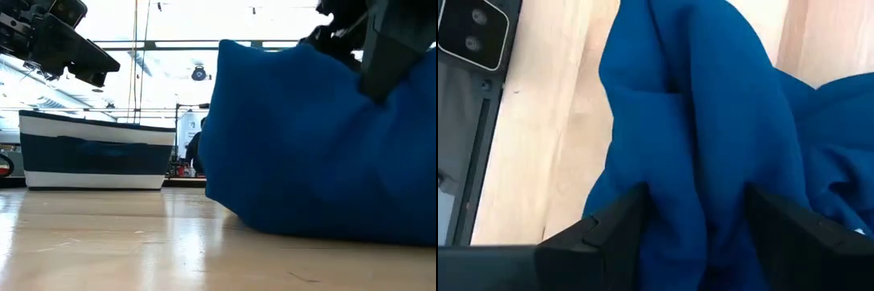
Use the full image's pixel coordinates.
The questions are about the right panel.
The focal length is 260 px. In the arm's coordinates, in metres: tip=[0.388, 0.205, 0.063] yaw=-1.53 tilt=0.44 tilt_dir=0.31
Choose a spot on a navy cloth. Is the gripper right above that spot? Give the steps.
Navy cloth: at (695, 162)
Spot straight below the gripper: (701, 191)
Gap right in the picture ≈ -0.003 m
Gap up in the picture ≈ 0.012 m
Picture right, in the arm's axes = (cos(yaw), sin(yaw)) = (cos(-1.53), sin(-1.53)) = (0.041, -0.999)
Picture up, in the arm's axes = (-sin(yaw), cos(yaw)) = (0.999, 0.041)
Move = gap right × picture right + gap up × picture up = -0.003 × (0.041, -0.999) + 0.012 × (0.999, 0.041) = (0.012, 0.003) m
New position = tip + move = (0.388, 0.205) + (0.012, 0.003) = (0.400, 0.208) m
Length of the move = √(0.012² + 0.003²) = 0.012 m
Lined up (within 0.02 m)? 0.012 < 0.02, so yes
